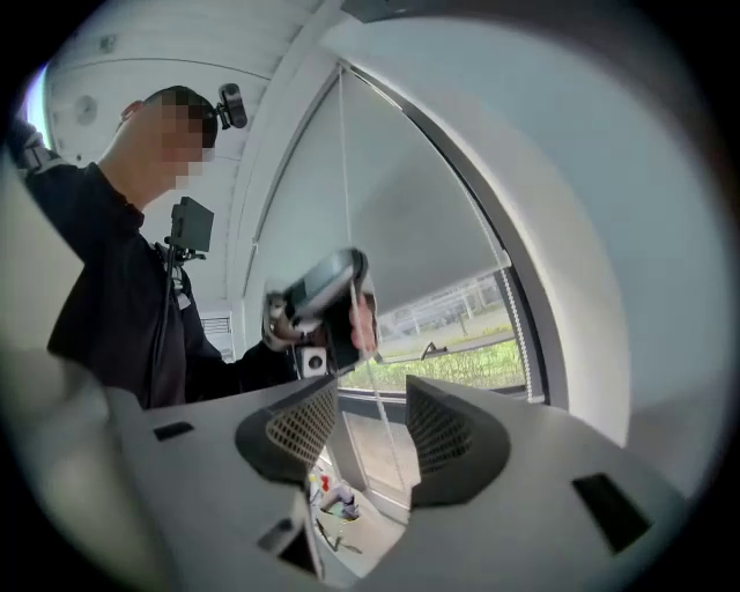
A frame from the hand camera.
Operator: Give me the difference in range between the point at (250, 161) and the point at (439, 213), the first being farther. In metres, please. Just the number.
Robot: 0.677
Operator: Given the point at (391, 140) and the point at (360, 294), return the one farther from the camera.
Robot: point at (391, 140)
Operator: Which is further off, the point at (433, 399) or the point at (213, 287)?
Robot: point at (213, 287)
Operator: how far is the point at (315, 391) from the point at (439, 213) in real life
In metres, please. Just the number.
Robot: 0.322
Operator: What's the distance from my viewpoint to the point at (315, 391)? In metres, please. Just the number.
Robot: 0.081
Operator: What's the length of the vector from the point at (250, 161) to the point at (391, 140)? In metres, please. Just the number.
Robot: 1.284
